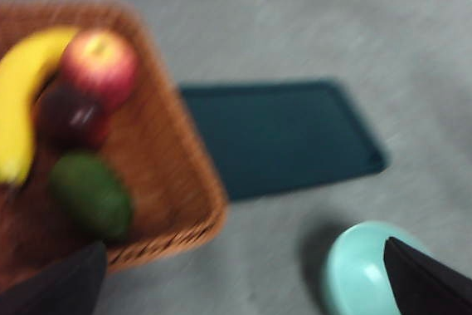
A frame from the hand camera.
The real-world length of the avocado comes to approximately 7.7 cm.
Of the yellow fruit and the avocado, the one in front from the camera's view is the avocado.
